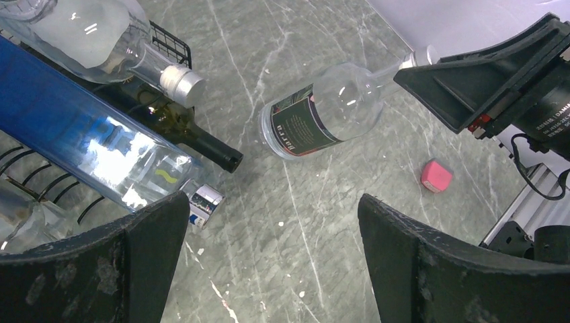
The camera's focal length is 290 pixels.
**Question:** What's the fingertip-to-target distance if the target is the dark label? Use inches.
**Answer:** 7.9

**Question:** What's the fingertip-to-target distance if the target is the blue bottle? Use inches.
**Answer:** 6.7

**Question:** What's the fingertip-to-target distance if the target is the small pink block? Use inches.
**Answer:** 17.1

